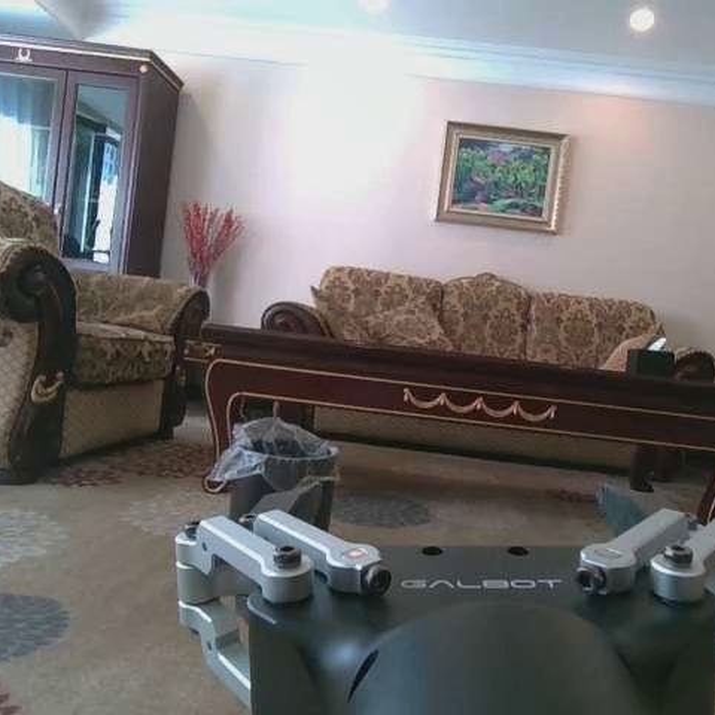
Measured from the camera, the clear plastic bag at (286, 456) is 1358 mm away.
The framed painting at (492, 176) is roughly 805 mm across.
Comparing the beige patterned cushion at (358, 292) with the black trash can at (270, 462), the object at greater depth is the beige patterned cushion.
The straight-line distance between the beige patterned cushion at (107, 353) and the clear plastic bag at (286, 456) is 902 mm.
